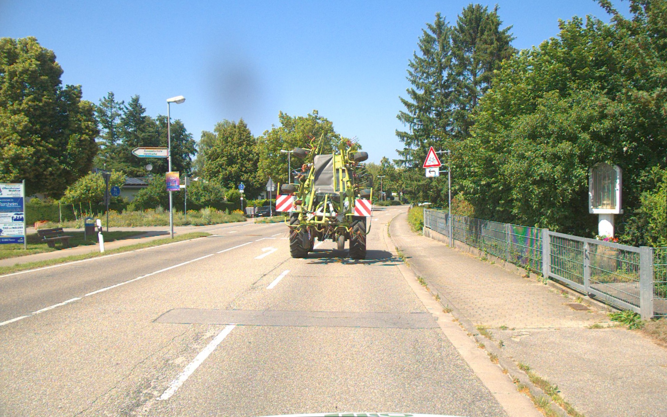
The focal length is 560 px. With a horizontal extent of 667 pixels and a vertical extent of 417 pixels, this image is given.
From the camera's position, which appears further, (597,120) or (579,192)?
(579,192)

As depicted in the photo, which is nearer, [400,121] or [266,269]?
[266,269]

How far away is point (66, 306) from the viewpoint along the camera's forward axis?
8737mm

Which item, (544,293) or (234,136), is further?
(234,136)

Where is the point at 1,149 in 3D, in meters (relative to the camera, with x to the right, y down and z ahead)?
(-15.33, -2.42, 25.51)

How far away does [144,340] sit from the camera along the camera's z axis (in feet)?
21.4

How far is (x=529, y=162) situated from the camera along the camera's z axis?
1121 centimetres

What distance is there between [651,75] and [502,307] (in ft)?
17.9

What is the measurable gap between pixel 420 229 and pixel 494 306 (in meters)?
23.2

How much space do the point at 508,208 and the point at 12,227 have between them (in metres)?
20.0

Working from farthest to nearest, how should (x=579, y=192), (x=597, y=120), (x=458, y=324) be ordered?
(x=579, y=192)
(x=597, y=120)
(x=458, y=324)

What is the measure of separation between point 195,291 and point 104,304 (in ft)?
5.82

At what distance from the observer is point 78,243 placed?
89.8 ft

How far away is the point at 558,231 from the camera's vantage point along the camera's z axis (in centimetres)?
1141

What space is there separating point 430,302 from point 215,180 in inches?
2709

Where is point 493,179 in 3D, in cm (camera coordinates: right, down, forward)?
(381, -60, 1383)

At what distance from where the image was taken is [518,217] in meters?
14.4

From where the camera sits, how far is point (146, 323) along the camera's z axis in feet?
24.5

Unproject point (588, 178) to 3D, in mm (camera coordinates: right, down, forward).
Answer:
(4782, -490, 10762)

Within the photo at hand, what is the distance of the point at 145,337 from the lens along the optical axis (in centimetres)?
670

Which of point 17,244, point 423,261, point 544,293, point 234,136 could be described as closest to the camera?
point 544,293

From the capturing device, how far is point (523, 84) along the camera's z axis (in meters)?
12.0

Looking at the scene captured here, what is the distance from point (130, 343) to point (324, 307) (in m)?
3.17
